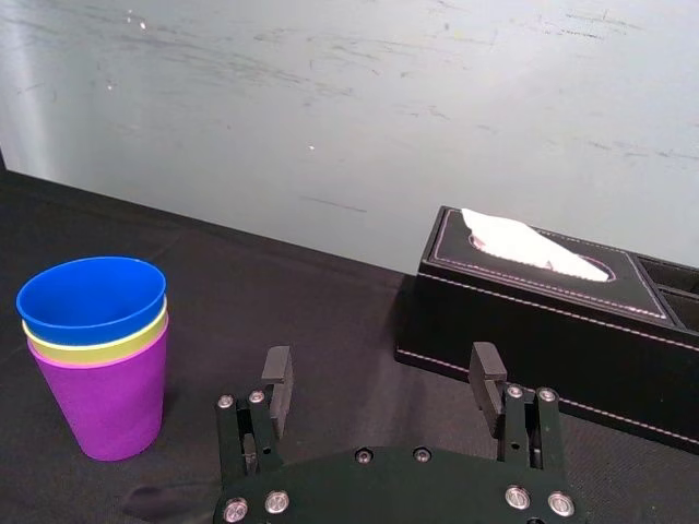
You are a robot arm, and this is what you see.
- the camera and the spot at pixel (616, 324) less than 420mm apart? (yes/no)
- Yes.
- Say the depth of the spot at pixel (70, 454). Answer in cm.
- Depth: 24.2cm.
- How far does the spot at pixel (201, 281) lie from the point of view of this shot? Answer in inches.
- 16.2in.
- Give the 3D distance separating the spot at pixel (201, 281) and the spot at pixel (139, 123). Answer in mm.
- roughly 544mm
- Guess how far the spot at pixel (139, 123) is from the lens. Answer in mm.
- 798mm from the camera.
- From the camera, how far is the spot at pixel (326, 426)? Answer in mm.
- It's roughly 286mm from the lens.
